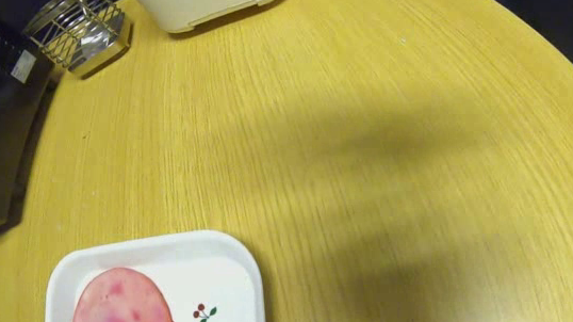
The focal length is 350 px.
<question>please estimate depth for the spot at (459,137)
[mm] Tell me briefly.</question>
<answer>178 millimeters or so.</answer>
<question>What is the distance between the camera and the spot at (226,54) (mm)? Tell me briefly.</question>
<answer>It's 265 millimeters away.</answer>
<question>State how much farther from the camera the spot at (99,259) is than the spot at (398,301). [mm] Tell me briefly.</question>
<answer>The gap is 41 millimeters.</answer>
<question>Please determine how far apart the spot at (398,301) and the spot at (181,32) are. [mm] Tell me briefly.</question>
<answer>My estimate is 311 millimeters.</answer>
